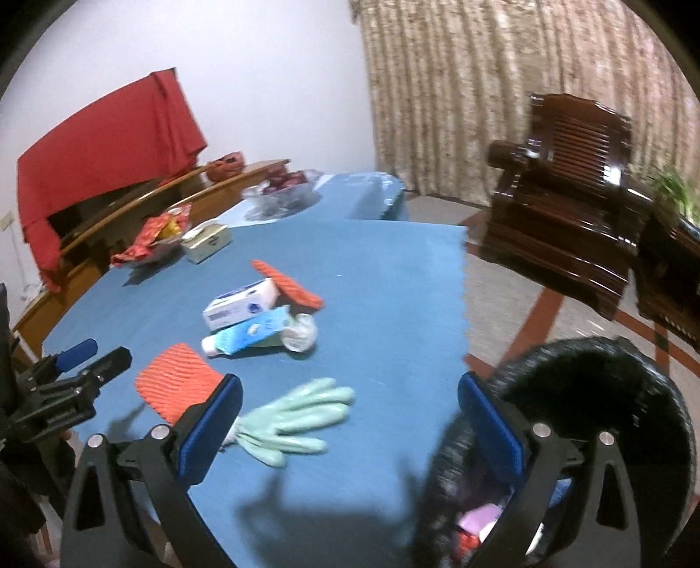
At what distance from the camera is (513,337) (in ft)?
2.876

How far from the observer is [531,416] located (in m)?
0.246

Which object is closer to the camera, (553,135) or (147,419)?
(147,419)

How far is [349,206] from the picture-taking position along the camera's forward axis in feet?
2.438

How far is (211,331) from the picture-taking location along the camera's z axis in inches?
15.09

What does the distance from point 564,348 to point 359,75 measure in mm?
2764

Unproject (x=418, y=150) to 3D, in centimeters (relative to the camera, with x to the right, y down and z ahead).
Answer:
(60.8, -132.2, 208.4)

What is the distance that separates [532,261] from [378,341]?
1.140 meters

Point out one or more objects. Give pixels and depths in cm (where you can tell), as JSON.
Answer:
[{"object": "pale green glove", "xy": [293, 419], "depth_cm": 22.8}, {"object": "black-lined trash bin", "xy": [613, 393]}]

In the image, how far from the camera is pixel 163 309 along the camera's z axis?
465mm

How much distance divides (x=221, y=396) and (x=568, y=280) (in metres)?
1.534

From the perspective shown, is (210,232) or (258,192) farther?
(258,192)

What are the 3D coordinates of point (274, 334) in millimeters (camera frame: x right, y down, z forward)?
(-89, 42, 306)

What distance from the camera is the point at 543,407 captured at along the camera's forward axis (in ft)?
0.789

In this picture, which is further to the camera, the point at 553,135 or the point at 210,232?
the point at 553,135

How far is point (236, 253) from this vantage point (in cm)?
60.5

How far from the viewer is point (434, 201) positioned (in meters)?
2.105

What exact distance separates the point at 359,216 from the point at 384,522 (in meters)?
0.730
